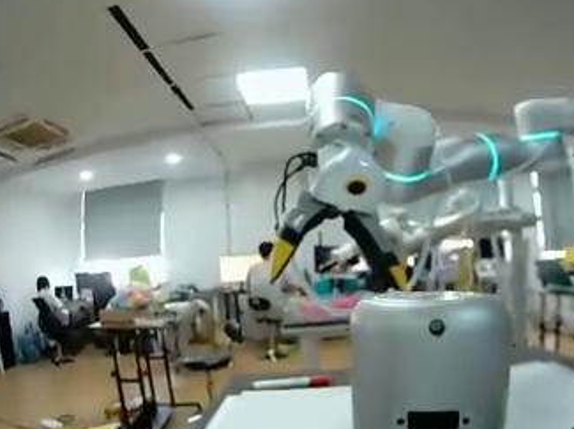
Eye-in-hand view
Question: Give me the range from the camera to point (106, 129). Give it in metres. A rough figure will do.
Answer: 3.82m

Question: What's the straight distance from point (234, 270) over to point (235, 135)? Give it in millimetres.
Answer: 1683mm

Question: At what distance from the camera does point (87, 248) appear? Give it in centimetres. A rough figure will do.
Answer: 486cm

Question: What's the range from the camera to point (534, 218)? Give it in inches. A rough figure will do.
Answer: 73in

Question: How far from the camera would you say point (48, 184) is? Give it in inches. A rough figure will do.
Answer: 184in

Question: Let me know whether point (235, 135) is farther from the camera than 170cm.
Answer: yes

